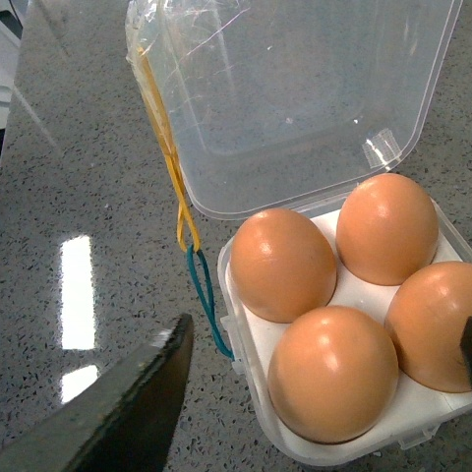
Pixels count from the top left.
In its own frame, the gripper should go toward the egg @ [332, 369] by 0.4 centimetres right and 1.8 centimetres down.
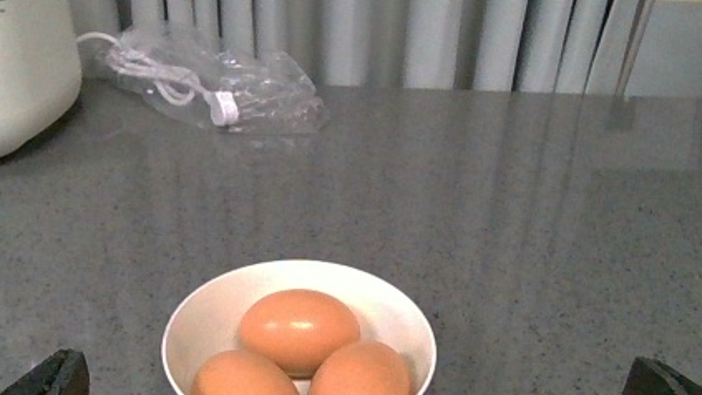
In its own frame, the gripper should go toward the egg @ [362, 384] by 2.0 centimetres right and 11.8 centimetres down.
